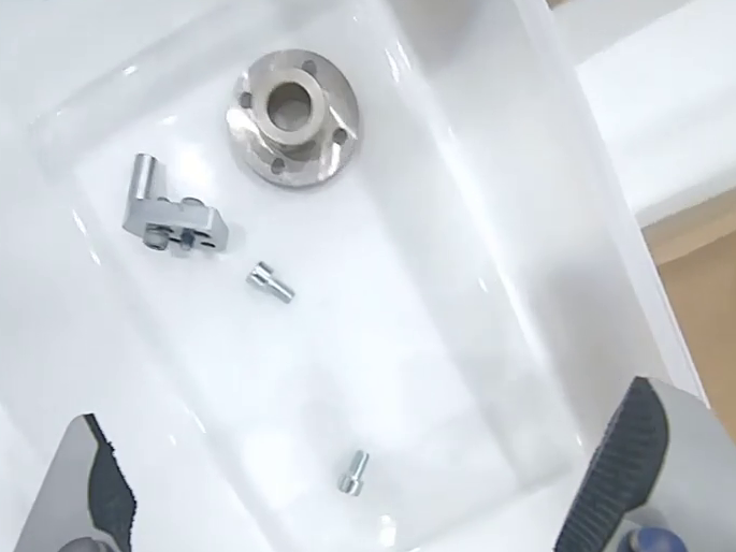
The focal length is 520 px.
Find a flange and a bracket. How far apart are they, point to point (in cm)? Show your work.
Flange: at (293, 118), depth ≈ 21.8 cm
Bracket: at (173, 207), depth ≈ 22.6 cm
Difference across the image ≈ 6.6 cm
Depth difference = 22.6 − 21.8 = 0.8 cm
Total distance = √(difference across the image² + depth difference²) = √(6.6² + 0.8²) = 6.6 cm
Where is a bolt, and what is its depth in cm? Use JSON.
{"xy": [272, 282], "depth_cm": 24.6}
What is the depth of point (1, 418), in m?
0.250
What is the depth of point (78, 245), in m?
0.238
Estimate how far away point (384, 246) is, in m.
0.246
